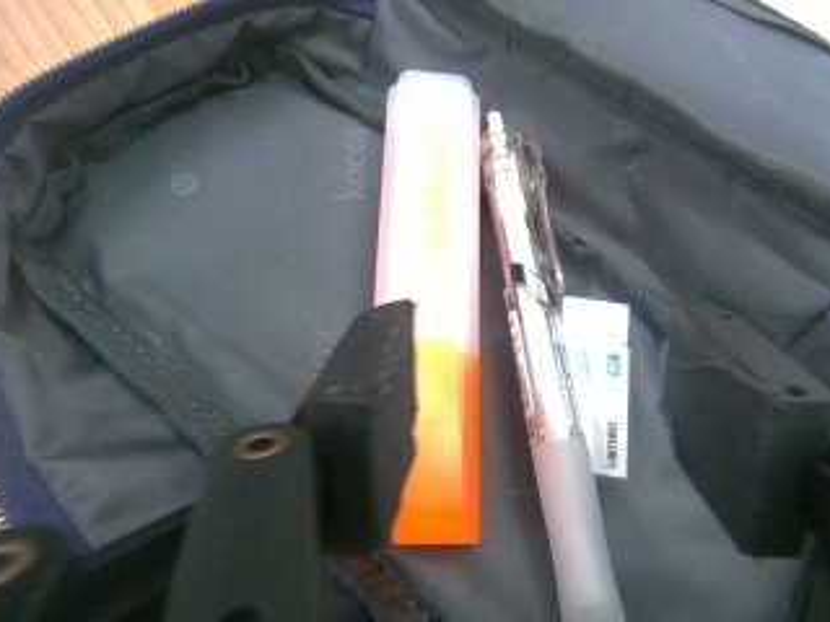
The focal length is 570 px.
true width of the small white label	1.2 centimetres
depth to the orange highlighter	13.1 centimetres
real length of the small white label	4.1 centimetres
